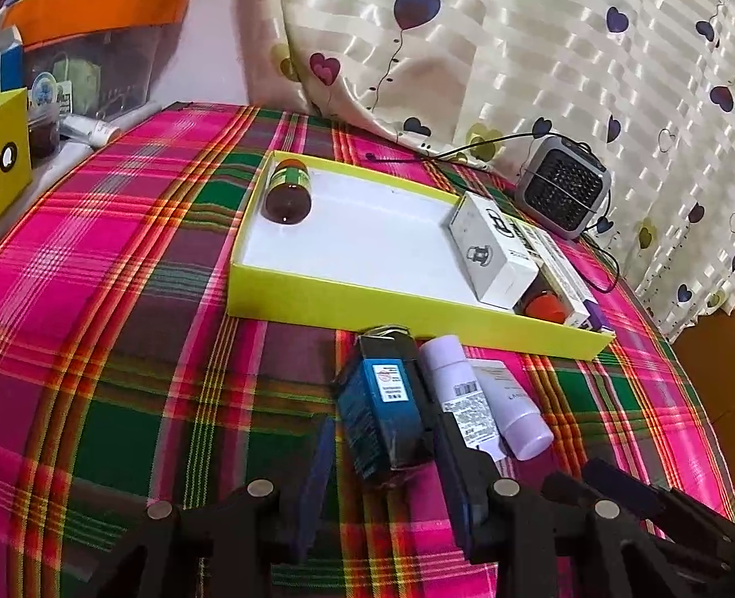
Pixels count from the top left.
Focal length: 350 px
How far is the surface at (223, 461) to the surface at (261, 307)?
A) 8 centimeters
B) 5 centimeters
C) 3 centimeters
Answer: A) 8 centimeters
Which is nearer in depth, the surface at (359, 409) or the surface at (133, 265)?
A) the surface at (133, 265)
B) the surface at (359, 409)
Answer: B) the surface at (359, 409)
What's the depth of the surface at (223, 461) in this frame?
A) 29 centimeters
B) 18 centimeters
C) 12 centimeters
D) 47 centimeters
Answer: C) 12 centimeters
If I'm looking through this camera, how far away is the surface at (396, 300)?
A) 17 centimeters
B) 5 centimeters
C) 3 centimeters
D) 10 centimeters
Answer: A) 17 centimeters
